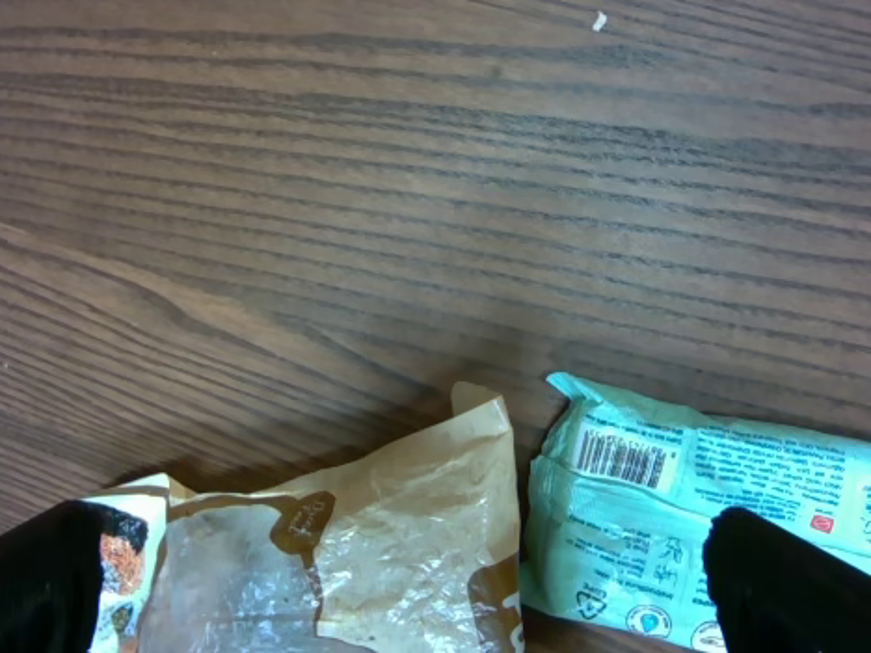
distance left right from fingers to the teal packet at (644, 464) (m)? Just the number. Positive means right.
Answer: +0.067
what depth is the teal packet at (644, 464) at
Give it in m. Just the number.
Answer: 0.180
